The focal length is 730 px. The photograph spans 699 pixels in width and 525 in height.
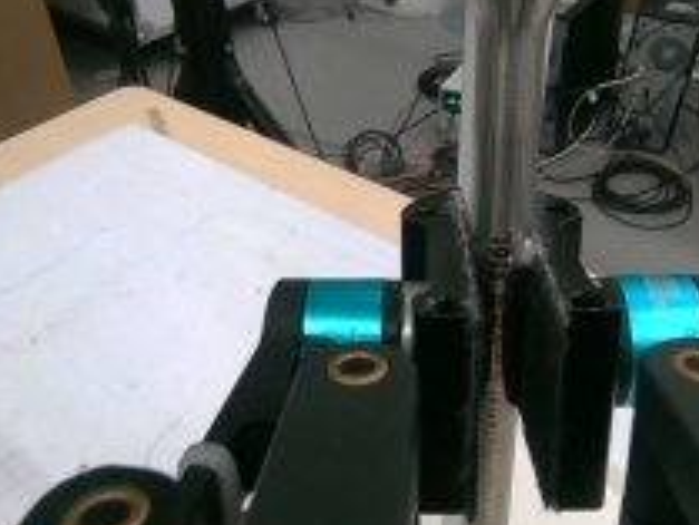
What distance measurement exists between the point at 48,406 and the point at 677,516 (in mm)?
434

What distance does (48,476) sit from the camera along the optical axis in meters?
0.407

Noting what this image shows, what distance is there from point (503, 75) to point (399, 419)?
0.045 meters

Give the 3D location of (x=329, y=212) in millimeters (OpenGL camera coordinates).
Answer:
(-15, 42, -599)

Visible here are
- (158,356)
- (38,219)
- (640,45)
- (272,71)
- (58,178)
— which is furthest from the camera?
(272,71)

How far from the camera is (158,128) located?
73.1 cm

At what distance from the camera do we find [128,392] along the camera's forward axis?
0.447 meters

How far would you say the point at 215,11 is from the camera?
1.502m

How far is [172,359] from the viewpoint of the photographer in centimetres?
46.4

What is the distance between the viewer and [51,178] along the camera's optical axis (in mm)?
636

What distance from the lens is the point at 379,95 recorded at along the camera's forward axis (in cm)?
209.4

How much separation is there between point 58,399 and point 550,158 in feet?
4.976

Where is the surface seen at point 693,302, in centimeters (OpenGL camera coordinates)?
(3.8, -0.4, -7.8)

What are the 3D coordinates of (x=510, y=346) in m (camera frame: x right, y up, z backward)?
(0.021, -0.011, -0.094)

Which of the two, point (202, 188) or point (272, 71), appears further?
point (272, 71)

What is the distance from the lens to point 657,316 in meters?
0.078

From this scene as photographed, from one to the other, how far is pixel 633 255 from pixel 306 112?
99.6cm

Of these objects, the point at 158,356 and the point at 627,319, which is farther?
the point at 158,356

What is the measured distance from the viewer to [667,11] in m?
1.555

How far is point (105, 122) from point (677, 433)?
75.3 cm

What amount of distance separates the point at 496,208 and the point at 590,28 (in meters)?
1.729

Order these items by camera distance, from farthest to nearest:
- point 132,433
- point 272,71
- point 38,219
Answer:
point 272,71, point 38,219, point 132,433

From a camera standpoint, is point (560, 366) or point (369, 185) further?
point (369, 185)
